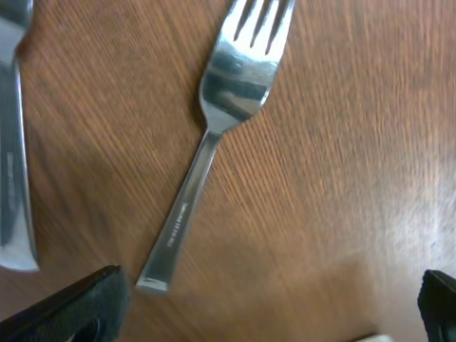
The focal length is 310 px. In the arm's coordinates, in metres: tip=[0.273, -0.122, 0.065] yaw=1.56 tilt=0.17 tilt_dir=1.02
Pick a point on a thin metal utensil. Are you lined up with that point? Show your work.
Thin metal utensil: at (242, 65)
Where the gripper would land: (249, 166)
Offset right in the picture ≈ -0.003 m
Offset up in the picture ≈ 0.051 m
Picture right, in the arm's axes = (cos(yaw), sin(yaw)) = (cos(1.56), sin(1.56)) = (0.011, 1.000)
Picture up, in the arm's axes = (-sin(yaw), cos(yaw)) = (-1.000, 0.011)
Move = offset right × picture right + offset up × picture up = -0.003 × (0.011, 1.000) + 0.051 × (-1.000, 0.011) = (-0.051, -0.002) m
Goal = tip + move = (0.273, -0.122) + (-0.051, -0.002) = (0.222, -0.124) m
Length of the move = √((-0.051)² + (-0.002)²) = 0.051 m
Lined up (within 0.02 m)? 0.051 ≥ 0.02, so no
